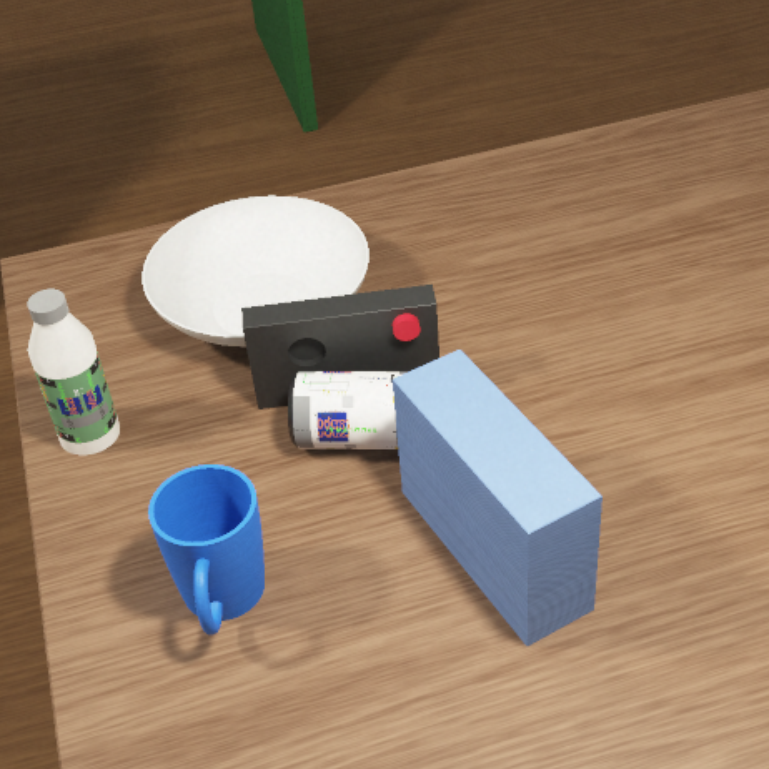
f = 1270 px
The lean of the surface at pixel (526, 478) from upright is 90°.
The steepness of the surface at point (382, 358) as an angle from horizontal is 90°.
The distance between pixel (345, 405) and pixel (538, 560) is 24.8 cm.
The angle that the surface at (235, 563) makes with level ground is 87°.
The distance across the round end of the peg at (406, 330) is 2.3 cm.
